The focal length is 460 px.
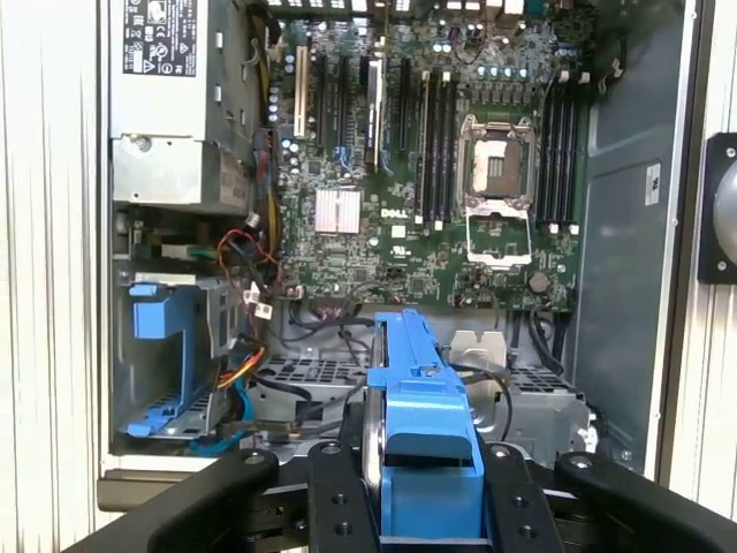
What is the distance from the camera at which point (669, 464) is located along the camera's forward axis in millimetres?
330

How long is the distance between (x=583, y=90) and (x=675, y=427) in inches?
12.73

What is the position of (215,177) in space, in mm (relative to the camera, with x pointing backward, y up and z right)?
(-347, 80, -116)

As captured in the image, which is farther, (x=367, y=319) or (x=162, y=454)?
(x=367, y=319)

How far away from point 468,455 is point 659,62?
1.273ft

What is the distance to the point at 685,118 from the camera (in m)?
0.324

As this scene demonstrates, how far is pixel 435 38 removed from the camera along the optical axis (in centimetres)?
45.1

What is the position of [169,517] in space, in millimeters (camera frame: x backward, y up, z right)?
(-85, -44, -37)

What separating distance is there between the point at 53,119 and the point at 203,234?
0.220 m

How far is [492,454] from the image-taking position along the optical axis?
10.9 centimetres

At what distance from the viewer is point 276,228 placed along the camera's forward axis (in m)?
0.405

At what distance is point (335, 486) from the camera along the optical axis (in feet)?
0.308

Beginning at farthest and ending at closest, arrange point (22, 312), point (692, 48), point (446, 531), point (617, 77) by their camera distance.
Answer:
point (22, 312) → point (617, 77) → point (692, 48) → point (446, 531)

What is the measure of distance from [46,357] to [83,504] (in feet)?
0.556

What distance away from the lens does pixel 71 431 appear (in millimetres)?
503

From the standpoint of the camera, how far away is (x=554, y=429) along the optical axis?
0.393 m

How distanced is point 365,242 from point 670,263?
0.862 feet

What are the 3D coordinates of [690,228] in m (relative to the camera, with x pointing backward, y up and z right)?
(-0.326, 0.039, 0.233)

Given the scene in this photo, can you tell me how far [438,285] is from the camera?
0.469 metres

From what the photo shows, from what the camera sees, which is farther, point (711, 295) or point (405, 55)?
point (711, 295)

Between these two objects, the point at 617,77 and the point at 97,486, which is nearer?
the point at 97,486

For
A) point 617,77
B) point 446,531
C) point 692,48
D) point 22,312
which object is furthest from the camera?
point 22,312

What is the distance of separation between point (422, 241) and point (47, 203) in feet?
1.339
